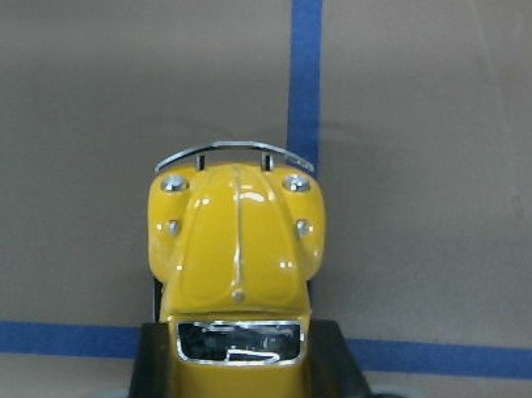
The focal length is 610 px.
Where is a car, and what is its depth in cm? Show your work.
Location: (236, 223)
Opposite edges: (156, 299), (308, 299)
Size in pixels = 308 - 156 = 152 px
Actual size ≈ 3.7 cm
Distance = focal length * actual size / size in pixels = 610 * 3.7 / 152 = 14.8 cm
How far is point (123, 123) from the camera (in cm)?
20.6
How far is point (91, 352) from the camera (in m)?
0.20
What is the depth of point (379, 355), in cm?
19.9
